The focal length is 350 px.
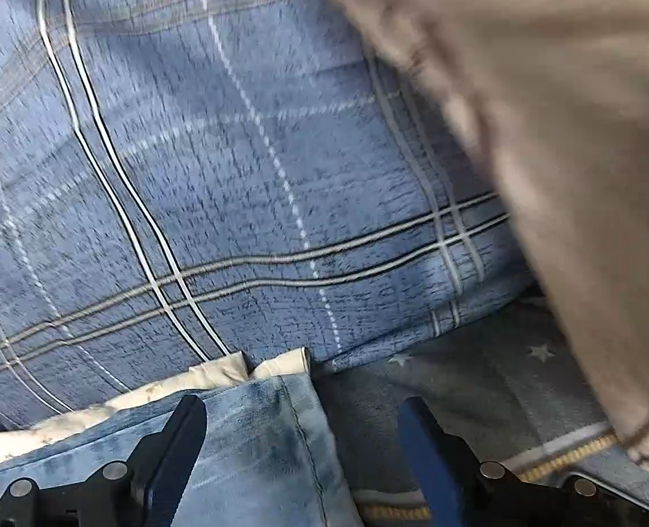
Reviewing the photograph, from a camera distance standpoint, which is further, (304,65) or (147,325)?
(147,325)

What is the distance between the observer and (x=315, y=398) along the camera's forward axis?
6.51 inches

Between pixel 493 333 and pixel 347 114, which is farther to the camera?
pixel 493 333

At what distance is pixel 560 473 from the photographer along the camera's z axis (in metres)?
0.119

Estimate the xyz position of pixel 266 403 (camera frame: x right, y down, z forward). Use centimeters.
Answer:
(-2.9, 7.0, 16.4)

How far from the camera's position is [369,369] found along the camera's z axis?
7.89 inches

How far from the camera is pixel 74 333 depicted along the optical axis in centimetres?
17.0

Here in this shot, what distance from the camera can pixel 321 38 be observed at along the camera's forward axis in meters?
0.141

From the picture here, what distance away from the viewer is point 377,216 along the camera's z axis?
164 mm

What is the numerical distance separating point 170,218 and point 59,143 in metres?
0.075

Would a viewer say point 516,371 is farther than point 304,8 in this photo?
Yes

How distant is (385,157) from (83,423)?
0.245 meters

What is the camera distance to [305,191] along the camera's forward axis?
0.157 meters

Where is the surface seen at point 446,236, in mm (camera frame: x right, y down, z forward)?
(63, -15, 172)

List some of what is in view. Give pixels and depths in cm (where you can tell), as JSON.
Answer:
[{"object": "beige cloth", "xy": [605, 147]}, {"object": "blue plaid bedspread", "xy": [179, 158], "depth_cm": 14.5}]

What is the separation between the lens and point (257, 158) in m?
0.150

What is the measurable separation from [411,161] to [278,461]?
0.153 meters

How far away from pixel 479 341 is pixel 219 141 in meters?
0.187
